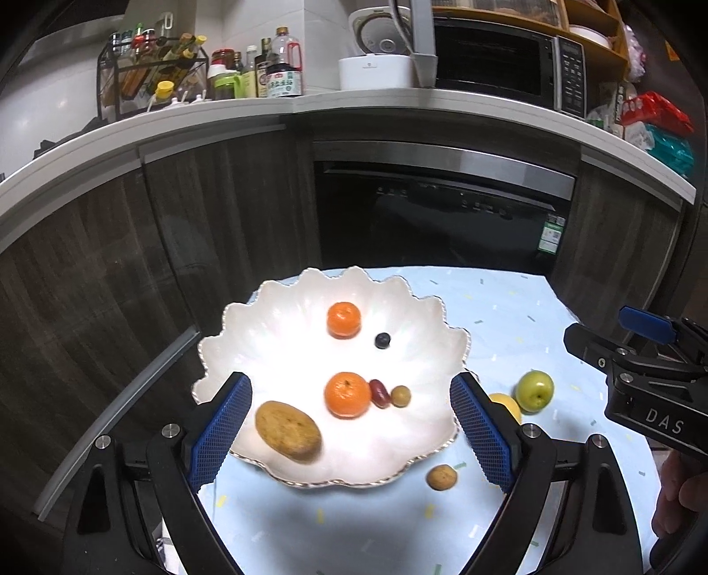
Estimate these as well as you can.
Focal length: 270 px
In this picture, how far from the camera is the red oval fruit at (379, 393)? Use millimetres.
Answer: 267 mm
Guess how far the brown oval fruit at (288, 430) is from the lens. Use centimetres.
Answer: 21.0 cm
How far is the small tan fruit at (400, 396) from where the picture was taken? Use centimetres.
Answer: 26.1 cm
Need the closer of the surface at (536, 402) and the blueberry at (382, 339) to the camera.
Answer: The surface at (536, 402)
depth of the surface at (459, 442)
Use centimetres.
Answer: 23.6 cm
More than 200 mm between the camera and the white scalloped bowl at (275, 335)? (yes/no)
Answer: Yes
